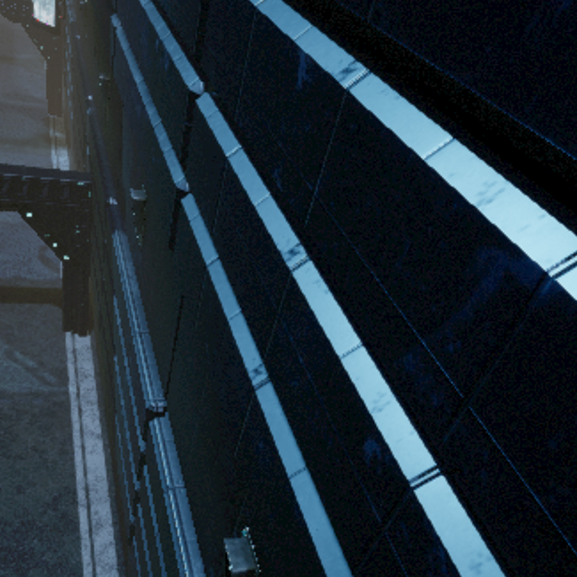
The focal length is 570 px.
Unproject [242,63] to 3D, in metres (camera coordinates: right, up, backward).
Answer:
(-0.33, 1.46, -4.15)

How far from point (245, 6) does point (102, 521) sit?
1136 cm

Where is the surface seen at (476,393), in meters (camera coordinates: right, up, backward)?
(0.61, -0.35, -1.85)

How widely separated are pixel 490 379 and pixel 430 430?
575mm

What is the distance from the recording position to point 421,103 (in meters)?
2.51

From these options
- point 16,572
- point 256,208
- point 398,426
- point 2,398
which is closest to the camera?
point 398,426

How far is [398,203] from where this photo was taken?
2335 millimetres

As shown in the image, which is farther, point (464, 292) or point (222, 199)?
point (222, 199)

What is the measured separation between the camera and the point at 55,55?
29.4 meters

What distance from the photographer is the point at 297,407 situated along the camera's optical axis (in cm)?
309

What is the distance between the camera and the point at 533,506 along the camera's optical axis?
159 cm

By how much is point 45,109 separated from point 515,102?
1320 inches

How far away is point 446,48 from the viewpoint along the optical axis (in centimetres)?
214

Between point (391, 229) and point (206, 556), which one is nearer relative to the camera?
point (391, 229)

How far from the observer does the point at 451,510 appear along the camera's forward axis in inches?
78.1

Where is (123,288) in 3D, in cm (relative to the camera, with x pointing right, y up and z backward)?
(-284, -6, -975)

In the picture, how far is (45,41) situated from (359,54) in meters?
30.3

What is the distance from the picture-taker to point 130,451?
912 cm

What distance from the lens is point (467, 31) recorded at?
2.05 metres

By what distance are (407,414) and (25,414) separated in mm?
14099

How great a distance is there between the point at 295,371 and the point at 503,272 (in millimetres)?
1559

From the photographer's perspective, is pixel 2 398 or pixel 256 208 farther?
pixel 2 398

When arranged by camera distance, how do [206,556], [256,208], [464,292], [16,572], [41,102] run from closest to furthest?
[464,292]
[256,208]
[206,556]
[16,572]
[41,102]
